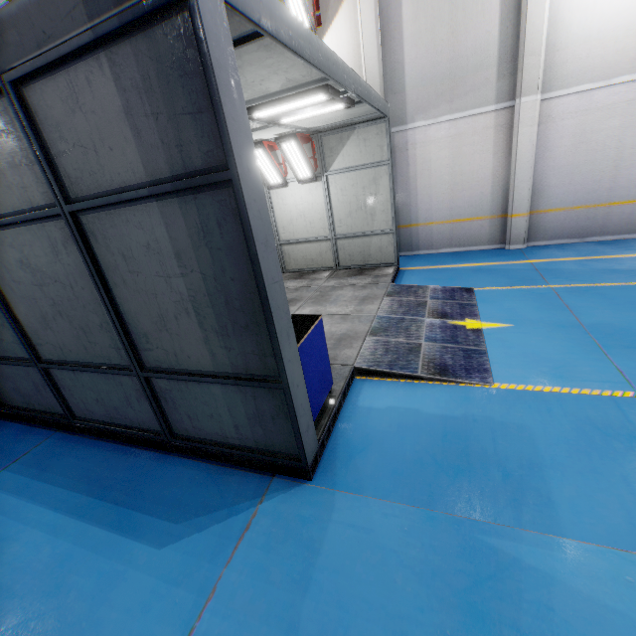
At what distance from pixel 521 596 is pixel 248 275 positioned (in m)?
3.19

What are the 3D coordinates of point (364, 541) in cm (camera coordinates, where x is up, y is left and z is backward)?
(-200, -41, -285)

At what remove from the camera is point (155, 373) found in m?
3.65

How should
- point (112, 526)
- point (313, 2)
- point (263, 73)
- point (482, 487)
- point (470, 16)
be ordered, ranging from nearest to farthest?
1. point (482, 487)
2. point (112, 526)
3. point (263, 73)
4. point (470, 16)
5. point (313, 2)

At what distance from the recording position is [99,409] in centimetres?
456

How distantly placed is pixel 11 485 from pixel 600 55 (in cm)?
1463

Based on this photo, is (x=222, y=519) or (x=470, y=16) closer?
(x=222, y=519)

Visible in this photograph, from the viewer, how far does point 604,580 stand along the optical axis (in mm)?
2330

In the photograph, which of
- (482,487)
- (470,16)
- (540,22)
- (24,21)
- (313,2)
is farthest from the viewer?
(313,2)

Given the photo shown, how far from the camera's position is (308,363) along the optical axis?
12.1 ft

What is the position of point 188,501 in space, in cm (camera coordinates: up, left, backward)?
(-204, 144, -354)

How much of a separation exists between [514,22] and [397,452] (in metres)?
11.0

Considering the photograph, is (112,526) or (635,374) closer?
(112,526)

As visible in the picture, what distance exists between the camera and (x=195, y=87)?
7.17ft

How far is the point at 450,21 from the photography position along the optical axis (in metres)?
8.59

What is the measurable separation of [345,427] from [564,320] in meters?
4.58

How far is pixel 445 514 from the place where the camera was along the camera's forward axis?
116 inches

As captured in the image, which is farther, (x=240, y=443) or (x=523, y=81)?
(x=523, y=81)

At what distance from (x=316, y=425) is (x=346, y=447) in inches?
17.5

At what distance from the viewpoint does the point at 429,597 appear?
2406 mm

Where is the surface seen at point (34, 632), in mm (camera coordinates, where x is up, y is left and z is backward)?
(-2592, 2339, -2621)

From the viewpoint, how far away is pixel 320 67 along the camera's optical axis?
3834mm

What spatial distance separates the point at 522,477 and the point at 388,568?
162 centimetres
